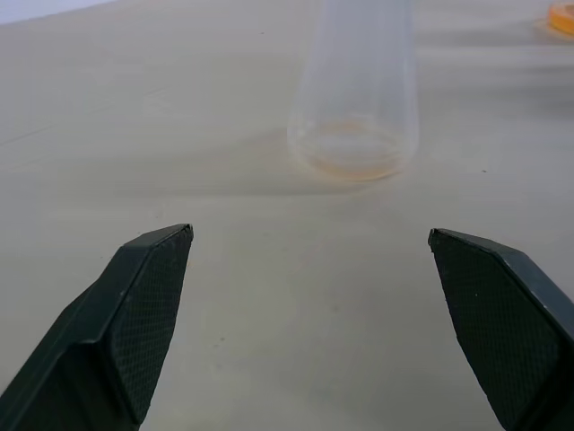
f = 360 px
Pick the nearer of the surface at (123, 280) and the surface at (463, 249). Of the surface at (123, 280) and the surface at (463, 249), the one in front from the camera's view is the surface at (123, 280).
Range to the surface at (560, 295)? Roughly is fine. The surface at (560, 295) has a depth from the camera of 63 mm.
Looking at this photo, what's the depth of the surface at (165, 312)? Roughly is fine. In camera coordinates, the surface at (165, 312) has a depth of 79 mm.
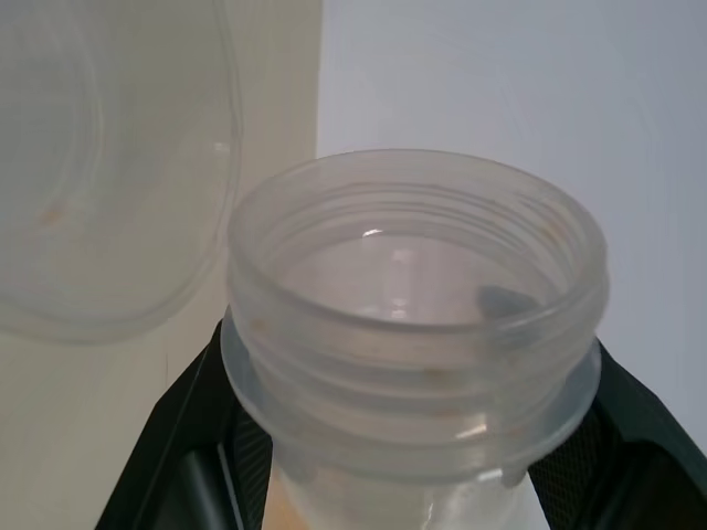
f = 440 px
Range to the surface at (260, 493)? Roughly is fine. The surface at (260, 493) has a depth from the camera of 75 mm.
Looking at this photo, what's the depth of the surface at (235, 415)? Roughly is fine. In camera coordinates, the surface at (235, 415) has a depth of 64 mm.
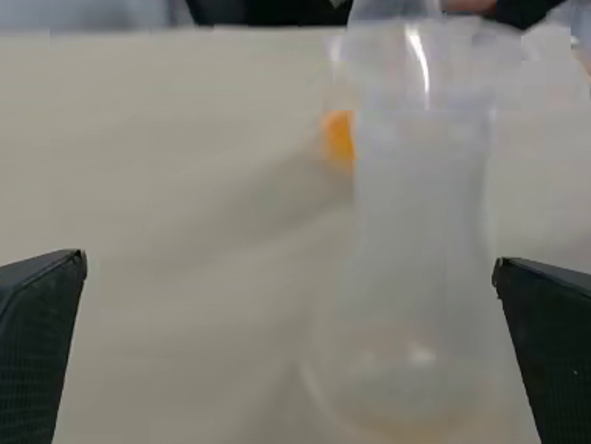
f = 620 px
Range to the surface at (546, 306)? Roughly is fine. The surface at (546, 306) has a depth from the camera of 90 mm.
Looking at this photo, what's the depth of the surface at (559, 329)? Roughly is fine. In camera coordinates, the surface at (559, 329) has a depth of 86 mm.
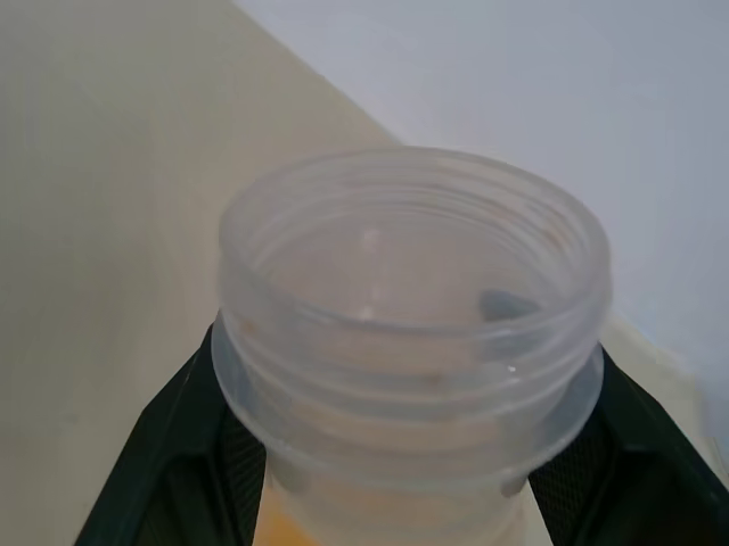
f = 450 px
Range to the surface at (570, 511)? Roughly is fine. The surface at (570, 511) has a depth from the camera of 70 mm.
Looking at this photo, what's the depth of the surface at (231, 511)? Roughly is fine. In camera coordinates, the surface at (231, 511) has a depth of 66 mm.
